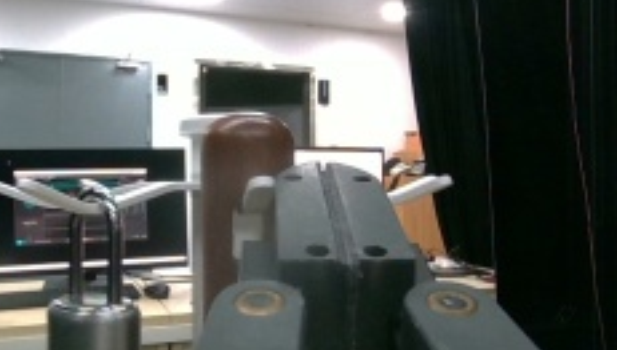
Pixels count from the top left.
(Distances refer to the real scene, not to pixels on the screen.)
distance from the spot at (324, 22) to the spot at (482, 84): 3.69 m.
sensor-to-spot at (543, 97) distance: 1.31 m.
nearest to cam (the spot at (567, 327)|the spot at (198, 41)): The spot at (567, 327).
depth at the spot at (482, 84): 1.28 m.
distance camera to the spot at (324, 22): 4.81 m.
